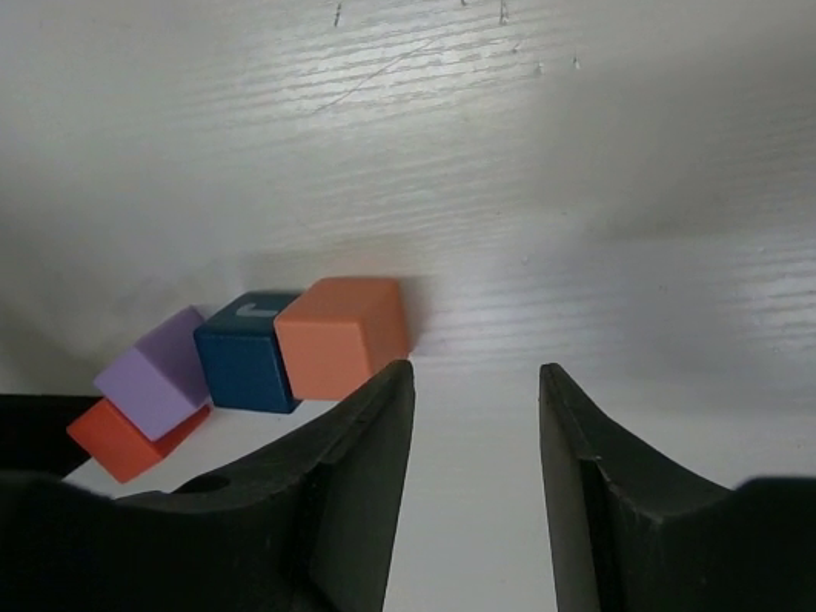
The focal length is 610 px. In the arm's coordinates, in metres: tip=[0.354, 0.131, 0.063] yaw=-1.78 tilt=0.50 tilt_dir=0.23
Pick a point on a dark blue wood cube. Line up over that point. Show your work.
Dark blue wood cube: pixel (246, 379)
Where the gripper would land: (515, 296)
Gap right in the image ≈ -0.080 m
Gap up in the image ≈ -0.024 m
Image right, in the arm's axes = (cos(yaw), sin(yaw)) = (cos(-1.78), sin(-1.78)) = (-0.208, -0.978)
Image up, in the arm's axes = (-sin(yaw), cos(yaw)) = (0.978, -0.208)
Move = gap right · image right + gap up · image up = -0.080 · (-0.208, -0.978) + (-0.024) · (0.978, -0.208) = (-0.007, 0.083) m
New position = tip + move = (0.354, 0.131) + (-0.007, 0.083) = (0.347, 0.214) m
Length of the move = √((-0.007)² + 0.083²) = 0.083 m
Lined up already (within 0.02 m)? 0.083 ≥ 0.02, so no
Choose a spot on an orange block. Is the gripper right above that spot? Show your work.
Orange block: pixel (341, 329)
Where the gripper would land: (515, 296)
Gap right in the image ≈ -0.044 m
Gap up in the image ≈ -0.002 m
Image right, in the arm's axes = (cos(yaw), sin(yaw)) = (cos(-1.78), sin(-1.78)) = (-0.208, -0.978)
Image up, in the arm's axes = (-sin(yaw), cos(yaw)) = (0.978, -0.208)
Move = gap right · image right + gap up · image up = -0.044 · (-0.208, -0.978) + (-0.002) · (0.978, -0.208) = (0.007, 0.043) m
New position = tip + move = (0.354, 0.131) + (0.007, 0.043) = (0.361, 0.174) m
Length of the move = √(0.007² + 0.043²) = 0.044 m
Lined up (within 0.02 m)? 0.044 ≥ 0.02, so no
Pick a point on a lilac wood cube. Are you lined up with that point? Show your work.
Lilac wood cube: pixel (154, 383)
Where the gripper would land: (515, 296)
Gap right in the image ≈ -0.117 m
Gap up in the image ≈ -0.031 m
Image right, in the arm's axes = (cos(yaw), sin(yaw)) = (cos(-1.78), sin(-1.78)) = (-0.208, -0.978)
Image up, in the arm's axes = (-sin(yaw), cos(yaw)) = (0.978, -0.208)
Move = gap right · image right + gap up · image up = -0.117 · (-0.208, -0.978) + (-0.031) · (0.978, -0.208) = (-0.006, 0.121) m
New position = tip + move = (0.354, 0.131) + (-0.006, 0.121) = (0.348, 0.252) m
Length of the move = √((-0.006)² + 0.121²) = 0.121 m
Lined up (within 0.02 m)? 0.121 ≥ 0.02, so no
